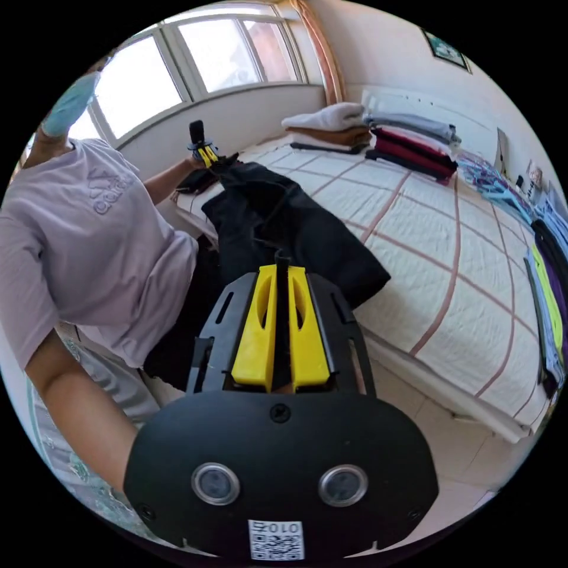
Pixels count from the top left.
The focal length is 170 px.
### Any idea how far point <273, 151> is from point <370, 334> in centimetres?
108.3

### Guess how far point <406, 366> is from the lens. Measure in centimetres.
27.7

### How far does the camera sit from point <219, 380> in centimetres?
5.8

